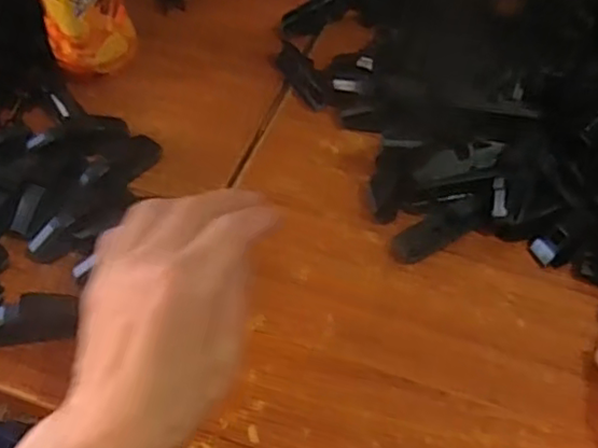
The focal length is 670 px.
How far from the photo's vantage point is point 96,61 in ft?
1.734

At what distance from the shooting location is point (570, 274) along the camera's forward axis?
42.3 centimetres

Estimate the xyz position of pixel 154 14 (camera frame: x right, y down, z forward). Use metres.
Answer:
(-0.129, -0.187, 0.600)

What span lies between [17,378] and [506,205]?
0.316 m

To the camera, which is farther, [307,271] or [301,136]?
[301,136]

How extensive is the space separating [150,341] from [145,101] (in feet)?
0.928

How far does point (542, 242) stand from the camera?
43.1 cm

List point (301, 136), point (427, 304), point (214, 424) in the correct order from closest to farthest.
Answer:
point (214, 424) → point (427, 304) → point (301, 136)

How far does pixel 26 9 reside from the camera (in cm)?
53.8

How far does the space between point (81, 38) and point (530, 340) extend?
0.386 m

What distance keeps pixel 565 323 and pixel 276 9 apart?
0.368 meters

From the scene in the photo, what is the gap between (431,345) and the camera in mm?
395

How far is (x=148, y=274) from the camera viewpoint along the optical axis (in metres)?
0.307

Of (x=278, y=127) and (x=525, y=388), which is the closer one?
(x=525, y=388)

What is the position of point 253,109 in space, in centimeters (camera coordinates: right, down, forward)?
(-3.5, -8.9, 52.2)

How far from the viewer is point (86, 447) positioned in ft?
0.938

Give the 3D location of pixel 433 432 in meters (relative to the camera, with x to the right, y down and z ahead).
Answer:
(0.072, 0.112, 0.363)

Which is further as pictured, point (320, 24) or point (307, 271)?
point (320, 24)

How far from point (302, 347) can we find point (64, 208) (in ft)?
0.601

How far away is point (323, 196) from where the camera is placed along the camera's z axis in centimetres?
46.8

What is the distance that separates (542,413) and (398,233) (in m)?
0.140

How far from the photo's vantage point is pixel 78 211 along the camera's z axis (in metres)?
0.443

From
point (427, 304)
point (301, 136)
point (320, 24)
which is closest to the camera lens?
point (427, 304)
